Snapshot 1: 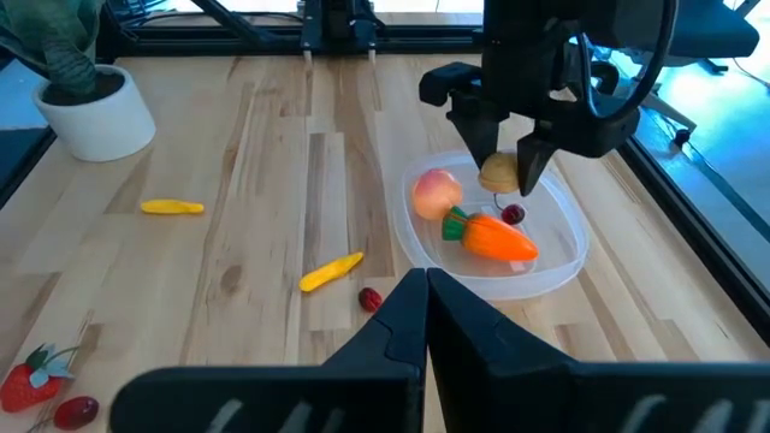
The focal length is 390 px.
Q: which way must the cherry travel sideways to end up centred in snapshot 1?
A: right
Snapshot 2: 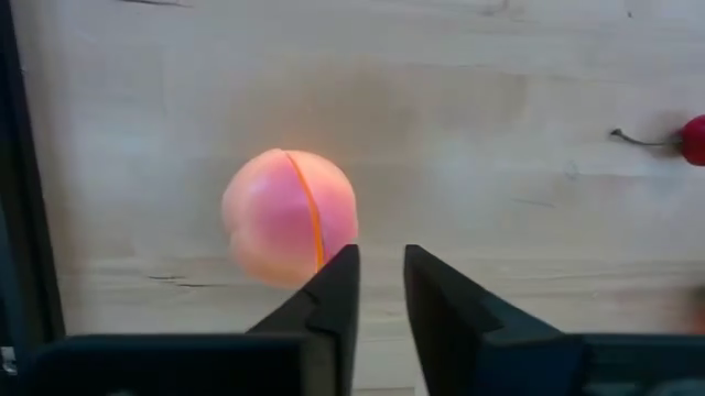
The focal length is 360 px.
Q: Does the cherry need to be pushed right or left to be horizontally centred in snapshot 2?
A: left
